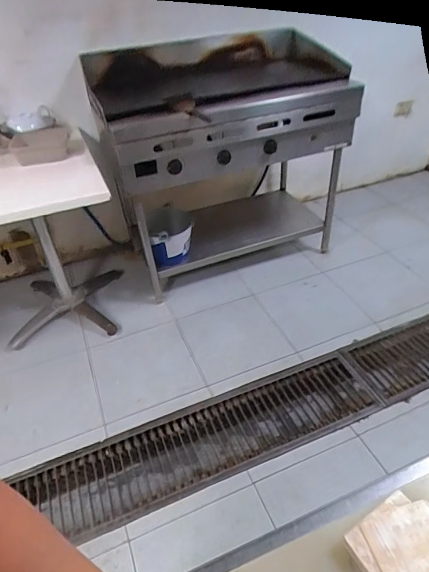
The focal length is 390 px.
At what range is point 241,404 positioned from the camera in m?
1.585

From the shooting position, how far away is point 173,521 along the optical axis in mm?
1234

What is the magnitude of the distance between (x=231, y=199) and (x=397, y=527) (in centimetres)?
215.0

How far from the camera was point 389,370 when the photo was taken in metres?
1.818

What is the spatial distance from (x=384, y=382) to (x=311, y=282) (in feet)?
1.925

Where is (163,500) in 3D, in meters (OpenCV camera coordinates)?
(-0.167, 0.699, 1.288)

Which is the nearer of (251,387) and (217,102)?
(217,102)

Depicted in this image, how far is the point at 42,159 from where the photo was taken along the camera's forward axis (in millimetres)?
1527

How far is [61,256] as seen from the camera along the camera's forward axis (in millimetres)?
2474

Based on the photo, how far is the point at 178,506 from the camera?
4.140 ft

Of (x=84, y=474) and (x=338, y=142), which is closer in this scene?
(x=84, y=474)

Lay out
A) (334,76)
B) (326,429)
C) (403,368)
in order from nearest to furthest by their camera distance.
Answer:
(326,429) < (334,76) < (403,368)

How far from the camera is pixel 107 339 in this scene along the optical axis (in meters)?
1.888

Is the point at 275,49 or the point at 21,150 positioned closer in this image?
the point at 21,150

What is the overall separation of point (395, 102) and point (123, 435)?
2439 mm

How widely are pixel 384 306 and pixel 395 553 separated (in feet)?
6.552

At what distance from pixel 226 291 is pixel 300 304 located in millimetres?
382

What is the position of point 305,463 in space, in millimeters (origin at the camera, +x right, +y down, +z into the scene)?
(305, 595, 1326)

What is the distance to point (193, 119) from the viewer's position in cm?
140.6

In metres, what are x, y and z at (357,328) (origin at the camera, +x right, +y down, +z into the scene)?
(0.655, 0.195, 1.804)

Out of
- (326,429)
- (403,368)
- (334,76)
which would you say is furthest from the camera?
(403,368)

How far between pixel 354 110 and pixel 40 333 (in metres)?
1.735

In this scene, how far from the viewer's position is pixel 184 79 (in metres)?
1.485
